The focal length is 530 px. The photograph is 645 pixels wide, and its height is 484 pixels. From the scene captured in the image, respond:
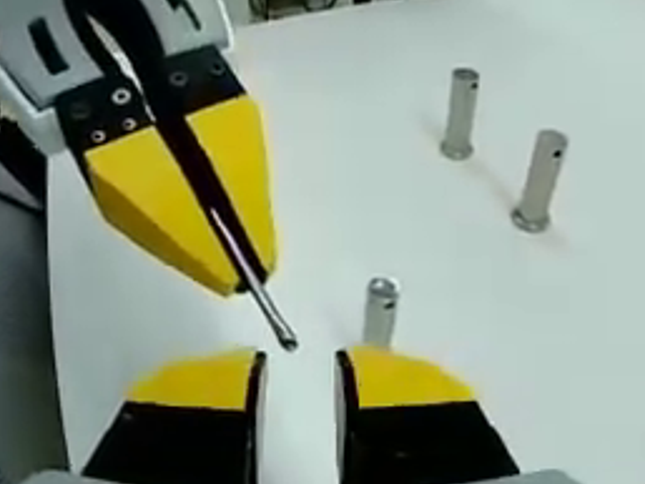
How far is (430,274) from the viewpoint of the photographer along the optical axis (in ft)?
0.999

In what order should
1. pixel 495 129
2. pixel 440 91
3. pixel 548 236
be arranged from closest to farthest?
pixel 548 236
pixel 495 129
pixel 440 91

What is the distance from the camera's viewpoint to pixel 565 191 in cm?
35.2

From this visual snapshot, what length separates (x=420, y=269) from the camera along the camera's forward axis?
1.010ft

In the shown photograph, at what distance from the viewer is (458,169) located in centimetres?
37.4

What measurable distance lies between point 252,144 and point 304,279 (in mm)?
175

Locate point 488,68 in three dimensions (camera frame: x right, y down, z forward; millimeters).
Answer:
(165, -162, 484)

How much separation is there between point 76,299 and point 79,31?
19.2 cm

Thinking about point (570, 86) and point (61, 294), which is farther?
point (570, 86)

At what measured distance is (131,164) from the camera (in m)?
0.123

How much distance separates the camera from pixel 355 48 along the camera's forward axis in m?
0.519

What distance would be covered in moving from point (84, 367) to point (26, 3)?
0.188m

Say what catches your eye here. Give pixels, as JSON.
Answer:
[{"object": "cotter pin", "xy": [262, 289]}]

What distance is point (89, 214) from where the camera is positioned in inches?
13.43

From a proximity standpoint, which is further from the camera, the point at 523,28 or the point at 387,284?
the point at 523,28

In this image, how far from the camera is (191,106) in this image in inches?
5.34

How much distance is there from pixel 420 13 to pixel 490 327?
0.448 metres

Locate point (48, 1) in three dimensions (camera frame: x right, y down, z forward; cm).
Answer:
(-8.5, -7.2, 13.7)
